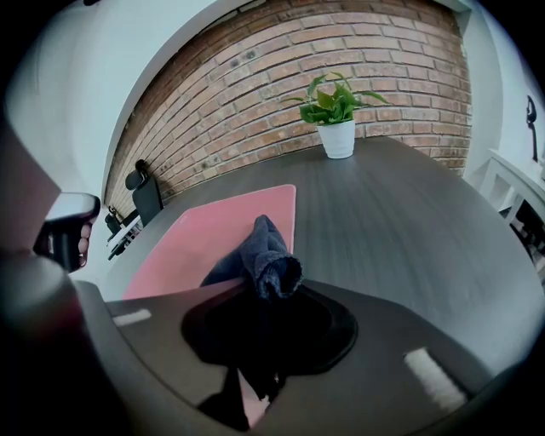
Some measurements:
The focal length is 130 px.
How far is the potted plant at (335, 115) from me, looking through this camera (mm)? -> Approx. 258 millimeters.
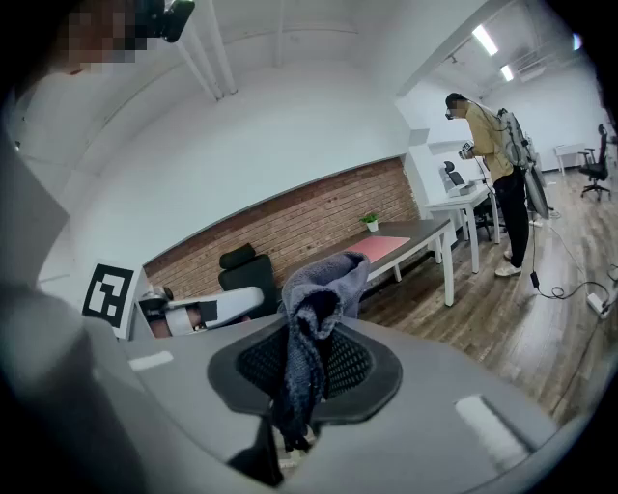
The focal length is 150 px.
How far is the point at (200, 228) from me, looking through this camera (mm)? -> Approx. 1161 millimeters.
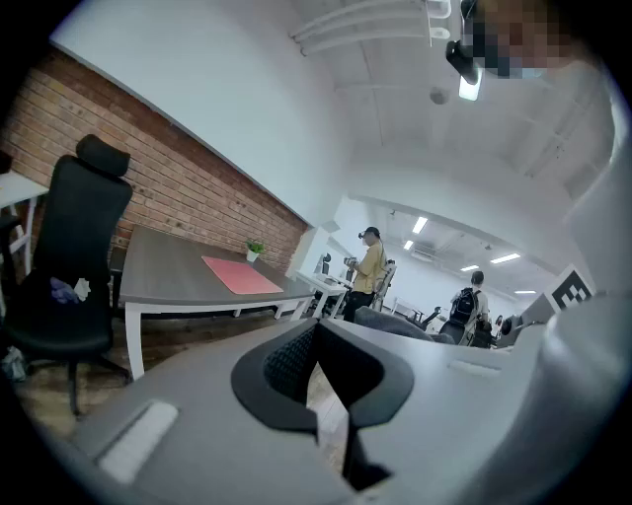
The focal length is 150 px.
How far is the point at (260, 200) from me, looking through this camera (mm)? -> Approx. 1395 millimeters.
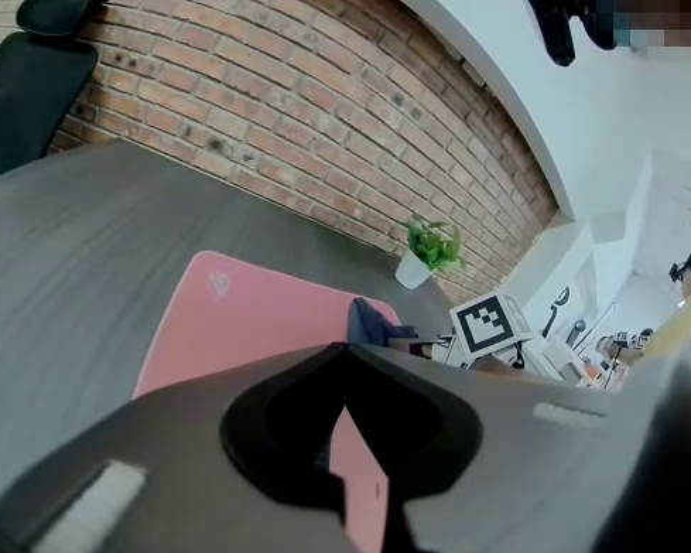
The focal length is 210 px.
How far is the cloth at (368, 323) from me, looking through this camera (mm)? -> Approx. 362 millimeters.
